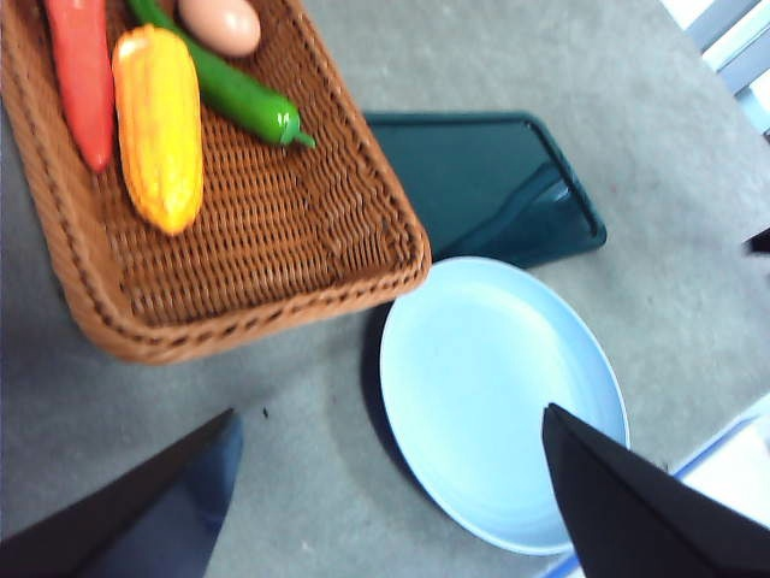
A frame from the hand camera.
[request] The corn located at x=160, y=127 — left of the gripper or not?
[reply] yes
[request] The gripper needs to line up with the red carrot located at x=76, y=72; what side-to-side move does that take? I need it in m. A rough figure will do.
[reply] 0.18 to the left
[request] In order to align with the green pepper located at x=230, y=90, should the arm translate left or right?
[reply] left
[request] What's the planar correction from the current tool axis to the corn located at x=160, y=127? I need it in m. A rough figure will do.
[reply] 0.13 to the left, 0.05 up
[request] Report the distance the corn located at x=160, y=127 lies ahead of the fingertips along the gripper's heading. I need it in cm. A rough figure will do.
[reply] 21
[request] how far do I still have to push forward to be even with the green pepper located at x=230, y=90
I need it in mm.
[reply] 281
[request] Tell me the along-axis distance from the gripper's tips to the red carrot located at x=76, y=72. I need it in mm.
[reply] 224
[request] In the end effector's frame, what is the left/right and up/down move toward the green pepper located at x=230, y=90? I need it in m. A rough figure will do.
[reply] 0.11 to the left, 0.07 up
